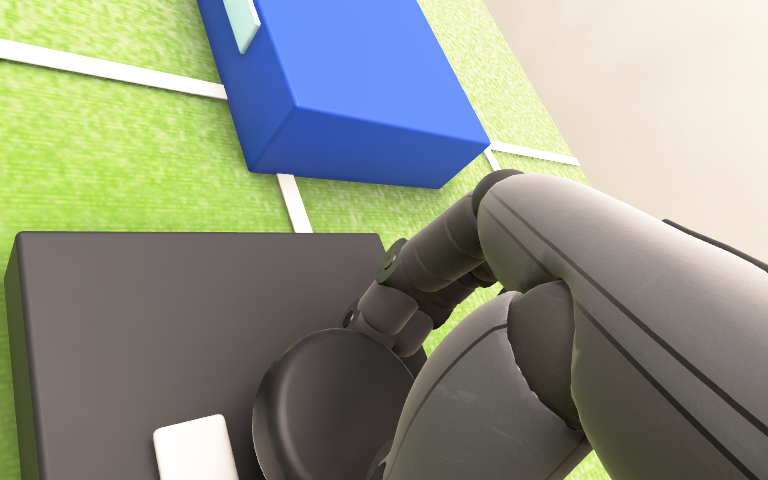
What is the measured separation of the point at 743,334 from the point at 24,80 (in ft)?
0.815

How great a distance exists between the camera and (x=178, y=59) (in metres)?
0.267

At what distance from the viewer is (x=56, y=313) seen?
0.476 ft

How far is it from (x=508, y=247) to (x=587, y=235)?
2.0 centimetres

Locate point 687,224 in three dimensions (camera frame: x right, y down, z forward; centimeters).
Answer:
(56.2, -2.9, 97.6)

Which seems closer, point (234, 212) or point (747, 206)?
point (234, 212)

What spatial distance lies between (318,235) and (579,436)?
0.153 m

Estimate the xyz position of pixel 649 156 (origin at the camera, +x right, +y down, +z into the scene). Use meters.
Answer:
(0.516, -0.162, 1.025)

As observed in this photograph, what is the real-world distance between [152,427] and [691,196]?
41.22 inches

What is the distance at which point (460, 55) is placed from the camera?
49.1cm

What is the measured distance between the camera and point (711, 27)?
3.102 feet

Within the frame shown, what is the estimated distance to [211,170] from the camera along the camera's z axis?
243mm

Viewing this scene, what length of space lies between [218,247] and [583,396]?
14.5cm

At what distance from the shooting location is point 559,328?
0.082 meters

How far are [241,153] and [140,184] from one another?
56mm

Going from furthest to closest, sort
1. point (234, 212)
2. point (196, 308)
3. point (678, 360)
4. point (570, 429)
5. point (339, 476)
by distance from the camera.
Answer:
point (234, 212) > point (196, 308) > point (339, 476) > point (570, 429) > point (678, 360)

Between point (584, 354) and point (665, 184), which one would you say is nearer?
point (584, 354)

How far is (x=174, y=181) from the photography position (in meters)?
0.228

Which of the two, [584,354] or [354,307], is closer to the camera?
[584,354]

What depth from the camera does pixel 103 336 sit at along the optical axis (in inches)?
5.88

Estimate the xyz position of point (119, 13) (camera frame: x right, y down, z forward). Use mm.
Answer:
(-130, -111, 259)

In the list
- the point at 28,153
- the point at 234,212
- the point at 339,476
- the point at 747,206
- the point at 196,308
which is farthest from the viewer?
the point at 747,206

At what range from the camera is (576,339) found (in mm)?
77
